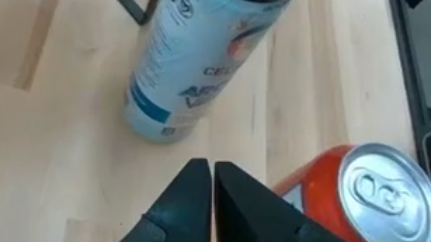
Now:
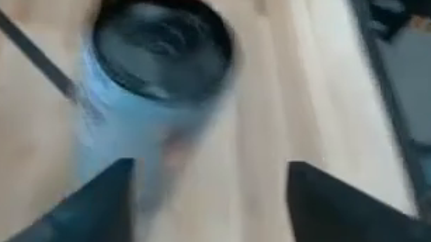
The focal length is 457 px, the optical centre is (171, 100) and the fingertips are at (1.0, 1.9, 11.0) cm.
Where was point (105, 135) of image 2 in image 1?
[191, 25]
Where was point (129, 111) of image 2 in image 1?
[215, 6]
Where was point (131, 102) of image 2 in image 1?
out of view
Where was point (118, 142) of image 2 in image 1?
[200, 32]
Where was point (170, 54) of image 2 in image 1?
out of view
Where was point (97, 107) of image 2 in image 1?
out of view
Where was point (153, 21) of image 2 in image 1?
out of view
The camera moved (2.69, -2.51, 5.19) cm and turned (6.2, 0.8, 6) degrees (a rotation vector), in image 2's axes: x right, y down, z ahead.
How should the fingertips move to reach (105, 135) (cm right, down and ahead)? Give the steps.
In image 1: (191, 25)
Lens distortion: small
Corrected for the turn = (191, 25) rotated by (-6.2, -0.8, -6) degrees = (179, 74)
Shift in x = 179 - 105 = 74 px
Pixels from centre = 179 - 171 = 8 px
Depth = (focal length * move right - pixels from centre * move ahead) / shift = (457 * 2.69 - 8 * 5.19) / 74 = (1229.33 - 41.52) / 74 = 1187.81 / 74 = 16.1 cm
Right of the camera = (x - centre x) * depth / focal length = (105 - 171) * 16.1 / 457 = -2.3 cm
Down from the camera = (y - centre y) * depth / focal length = (135 - 100) * 16.1 / 457 = 1.2 cm
Offset = (right, down, depth) - fingertips = (-2.3, 1.2, 16.1) - (1.0, 1.9, 11.0) = (-3.3, -0.7, 5.1) cm
Would closing now pinch that exact spot? no
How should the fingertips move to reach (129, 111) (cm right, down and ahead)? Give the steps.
In image 1: (215, 6)
Lens distortion: small
Corrected for the turn = (215, 6) rotated by (-6.2, -0.8, -6) degrees = (201, 53)
Shift in x = 201 - 129 = 72 px
Pixels from centre = 201 - 171 = 30 px
Depth = (focal length * move right - pixels from centre * move ahead) / shift = (457 * 2.69 - 30 * 5.19) / 72 = (1229.33 - 155.7) / 72 = 1073.63 / 72 = 14.9 cm
Right of the camera = (x - centre x) * depth / focal length = (129 - 171) * 14.9 / 457 = -1.4 cm
Down from the camera = (y - centre y) * depth / focal length = (111 - 100) * 14.9 / 457 = 0.4 cm
Offset = (right, down, depth) - fingertips = (-1.4, 0.4, 14.9) - (1.0, 1.9, 11.0) = (-2.4, -1.5, 3.9) cm
Would closing now pinch that exact spot? no
